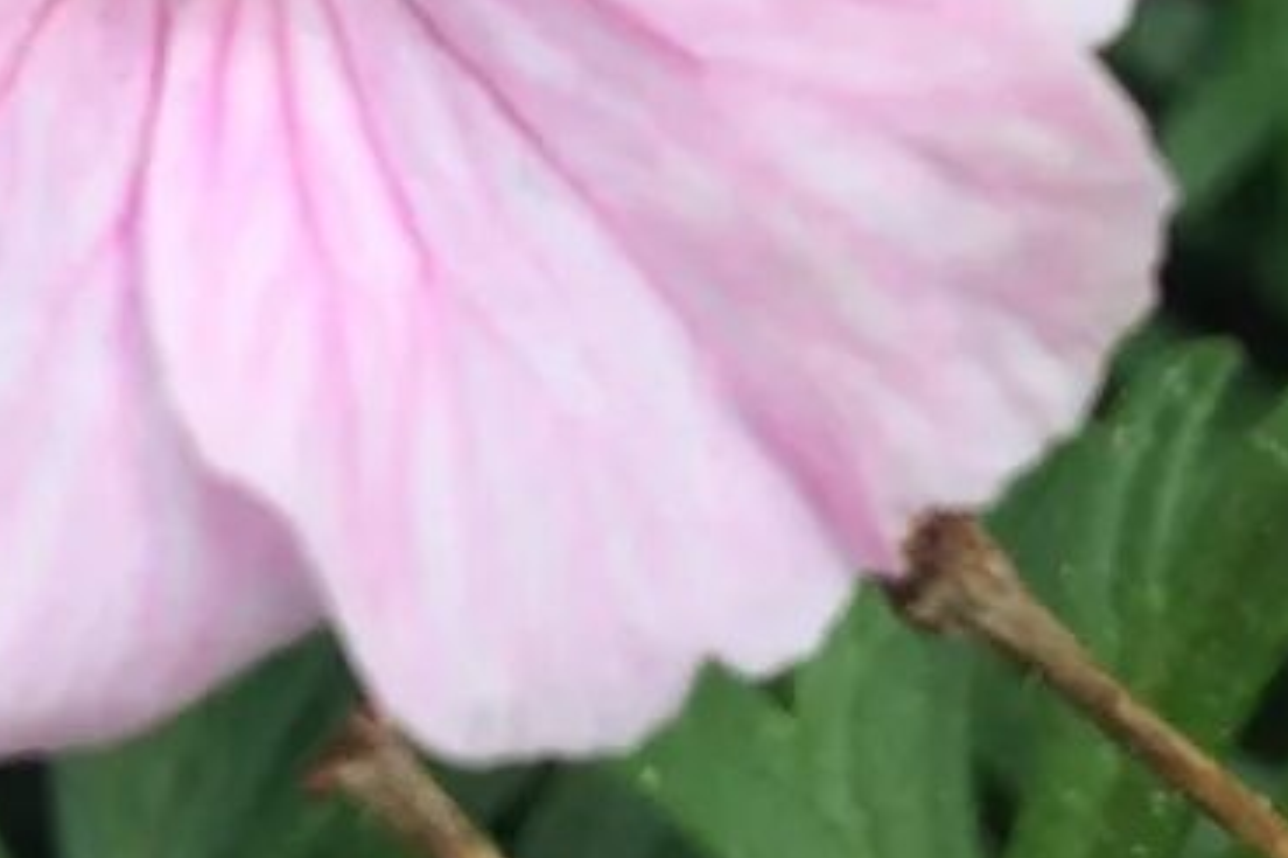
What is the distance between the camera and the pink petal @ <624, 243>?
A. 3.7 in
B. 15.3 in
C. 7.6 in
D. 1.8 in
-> A
